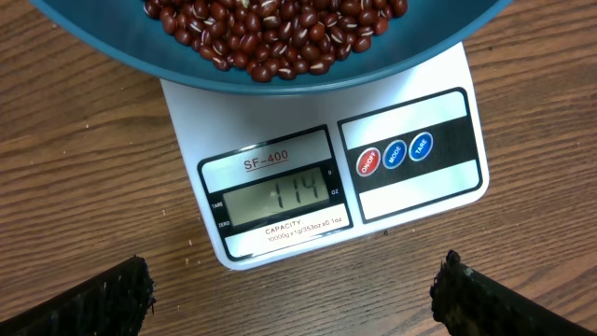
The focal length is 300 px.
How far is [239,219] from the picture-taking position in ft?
0.514

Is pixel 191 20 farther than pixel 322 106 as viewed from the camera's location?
No

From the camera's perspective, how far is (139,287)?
0.296 ft

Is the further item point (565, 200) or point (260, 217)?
point (565, 200)

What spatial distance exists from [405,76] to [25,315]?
16.2 centimetres

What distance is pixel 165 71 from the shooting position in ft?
0.232

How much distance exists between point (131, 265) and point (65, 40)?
0.154 meters

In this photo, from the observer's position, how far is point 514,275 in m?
0.180

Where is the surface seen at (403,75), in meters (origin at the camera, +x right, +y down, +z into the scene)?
(0.052, -0.048, 0.153)

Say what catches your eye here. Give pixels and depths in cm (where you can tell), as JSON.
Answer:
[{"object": "white scale", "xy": [187, 111], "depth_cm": 15.0}, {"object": "blue bowl", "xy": [104, 34]}, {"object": "bare wooden table", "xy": [75, 187], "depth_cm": 17.0}]

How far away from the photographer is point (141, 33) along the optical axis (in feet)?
0.369

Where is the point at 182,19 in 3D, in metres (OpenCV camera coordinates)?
(-0.048, -0.061, 0.122)

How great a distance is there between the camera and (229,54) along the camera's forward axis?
123 millimetres

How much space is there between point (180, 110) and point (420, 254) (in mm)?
155

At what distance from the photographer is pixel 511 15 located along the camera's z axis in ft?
0.581

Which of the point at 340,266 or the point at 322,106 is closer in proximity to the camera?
the point at 322,106

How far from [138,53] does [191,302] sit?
143 mm

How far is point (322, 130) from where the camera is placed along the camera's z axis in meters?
0.153
